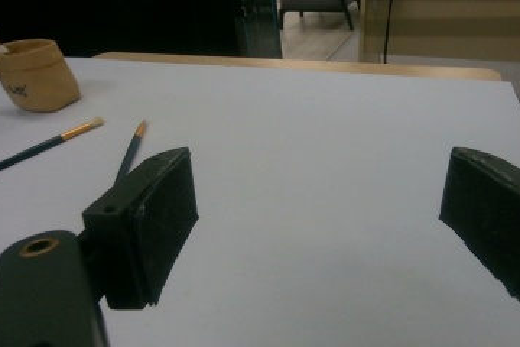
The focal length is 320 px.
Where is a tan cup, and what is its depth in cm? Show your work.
Pixel: (35, 74)
Endpoints: (17, 41), (54, 111)
Apparent size = √((54 − 17)² + (111 − 41)²) = 79 px
Actual size ≈ 10.3 cm
Distance = focal length × actual size ÷ apparent size = 320 × 10.3 ÷ 79 = 41.7 cm
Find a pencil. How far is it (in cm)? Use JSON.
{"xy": [75, 132], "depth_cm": 35.8}
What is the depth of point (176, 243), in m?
0.091
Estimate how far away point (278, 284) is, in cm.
19.0
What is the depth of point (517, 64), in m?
2.120
